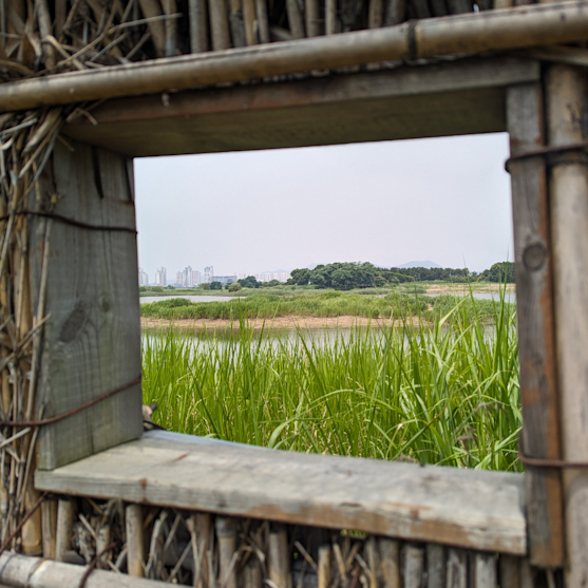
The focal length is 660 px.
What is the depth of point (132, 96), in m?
0.716
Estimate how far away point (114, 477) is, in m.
0.721
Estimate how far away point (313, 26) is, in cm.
67.0
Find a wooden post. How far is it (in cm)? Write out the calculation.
Pixel: (535, 324)
Endpoints: (523, 88), (548, 565)
Size in pixels = √((548 − 523)² + (565 − 88)²) = 478 px
Real size ≈ 43.4 cm
Depth = focal length × real size ÷ size in pixels = 660 × 43.4 ÷ 478 = 59.9 cm
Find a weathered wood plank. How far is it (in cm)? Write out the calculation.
Pixel: (306, 491)
Endpoints: (36, 474), (522, 512)
Size in pixels = √((522 − 36)² + (512 − 474)²) = 487 px
Real size ≈ 49.7 cm
Depth = focal length × real size ÷ size in pixels = 660 × 49.7 ÷ 487 = 67.4 cm
